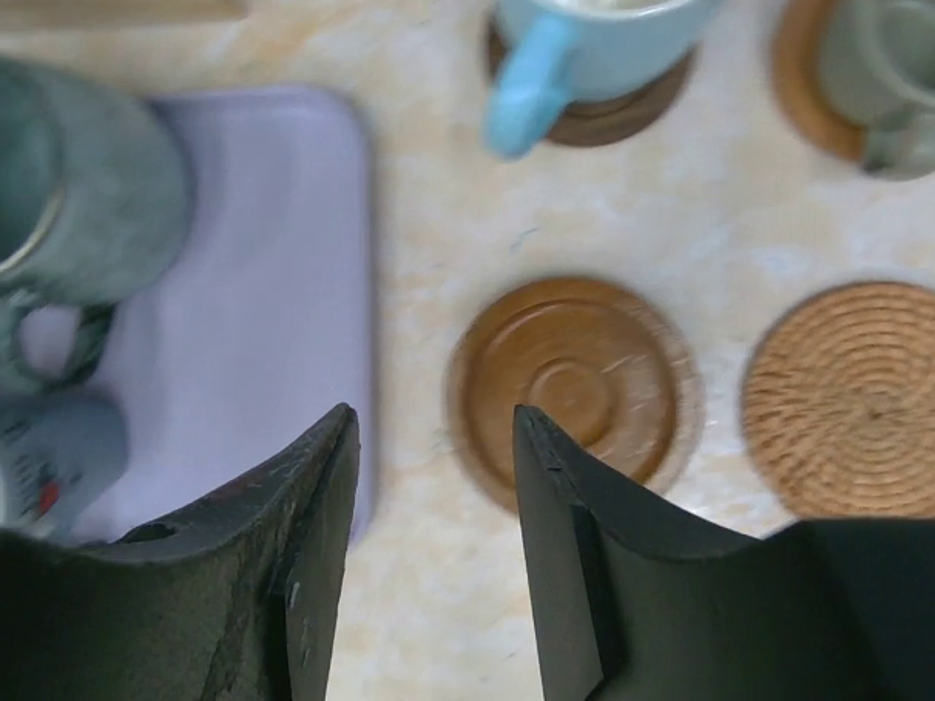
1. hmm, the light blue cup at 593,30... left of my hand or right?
Right, judging by the image.
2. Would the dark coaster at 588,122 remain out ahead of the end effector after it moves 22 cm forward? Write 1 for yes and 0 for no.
0
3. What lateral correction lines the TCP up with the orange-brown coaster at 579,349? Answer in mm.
Estimate: 58 mm to the right.
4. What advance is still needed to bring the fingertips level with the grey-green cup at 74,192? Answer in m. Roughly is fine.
Roughly 0.09 m.
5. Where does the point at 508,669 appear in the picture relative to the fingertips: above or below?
In the picture, the point at 508,669 is below the fingertips.
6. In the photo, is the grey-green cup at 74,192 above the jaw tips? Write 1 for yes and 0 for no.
1.
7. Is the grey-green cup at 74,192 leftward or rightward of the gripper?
Hmm, left.
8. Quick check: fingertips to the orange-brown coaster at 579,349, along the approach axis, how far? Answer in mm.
82 mm or so.
